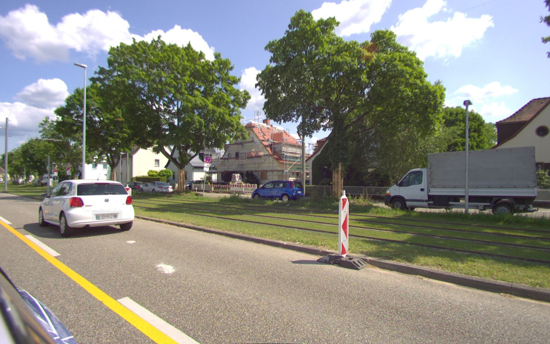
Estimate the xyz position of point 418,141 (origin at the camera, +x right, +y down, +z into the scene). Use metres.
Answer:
(10.61, -2.03, 20.46)

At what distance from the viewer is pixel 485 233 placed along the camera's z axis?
8132 mm

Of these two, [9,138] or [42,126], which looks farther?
[42,126]

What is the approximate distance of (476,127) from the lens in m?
38.3

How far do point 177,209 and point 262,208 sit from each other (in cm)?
458

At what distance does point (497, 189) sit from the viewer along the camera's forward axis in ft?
38.0

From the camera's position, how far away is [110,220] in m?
6.73

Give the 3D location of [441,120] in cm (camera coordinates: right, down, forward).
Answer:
(842, -244, 1410)

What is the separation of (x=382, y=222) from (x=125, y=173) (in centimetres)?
6277

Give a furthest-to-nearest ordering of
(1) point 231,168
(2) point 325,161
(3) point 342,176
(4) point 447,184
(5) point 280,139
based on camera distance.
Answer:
(1) point 231,168
(5) point 280,139
(2) point 325,161
(3) point 342,176
(4) point 447,184

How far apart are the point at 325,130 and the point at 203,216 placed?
12791mm

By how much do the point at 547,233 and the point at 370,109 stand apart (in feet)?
30.9

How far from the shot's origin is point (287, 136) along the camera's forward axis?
41813 mm

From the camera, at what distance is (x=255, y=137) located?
40.0 metres

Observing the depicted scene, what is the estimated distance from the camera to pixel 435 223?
10193mm

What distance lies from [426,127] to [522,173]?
398 cm

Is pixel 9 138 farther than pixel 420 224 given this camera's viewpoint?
Yes

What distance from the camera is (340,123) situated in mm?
16312

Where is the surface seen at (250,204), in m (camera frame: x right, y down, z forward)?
(-1.31, 2.08, 18.44)

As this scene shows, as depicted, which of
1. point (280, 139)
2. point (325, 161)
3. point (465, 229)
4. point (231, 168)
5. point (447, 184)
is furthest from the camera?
point (231, 168)

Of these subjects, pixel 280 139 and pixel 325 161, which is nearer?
pixel 325 161

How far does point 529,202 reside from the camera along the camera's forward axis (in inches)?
442

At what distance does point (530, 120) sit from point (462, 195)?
48.6 ft
